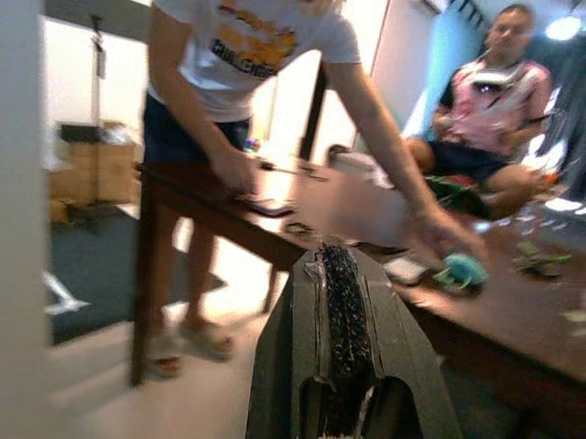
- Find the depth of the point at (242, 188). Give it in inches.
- Roughly 31.9 inches
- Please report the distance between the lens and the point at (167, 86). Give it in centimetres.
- Roughly 79.7 centimetres
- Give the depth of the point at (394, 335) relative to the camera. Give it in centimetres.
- Roughly 7.4 centimetres
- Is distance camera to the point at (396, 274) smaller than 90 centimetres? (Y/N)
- Y
